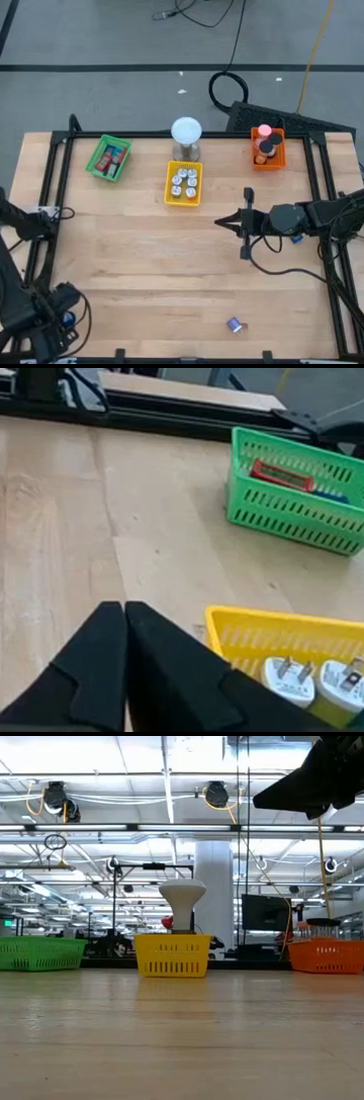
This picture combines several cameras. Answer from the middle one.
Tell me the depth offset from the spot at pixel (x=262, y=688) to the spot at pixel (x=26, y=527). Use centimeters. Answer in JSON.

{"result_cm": 35.7}

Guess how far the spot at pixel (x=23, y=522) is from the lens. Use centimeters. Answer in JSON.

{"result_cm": 43.3}

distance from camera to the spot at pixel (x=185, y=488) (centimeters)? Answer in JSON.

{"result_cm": 55.8}

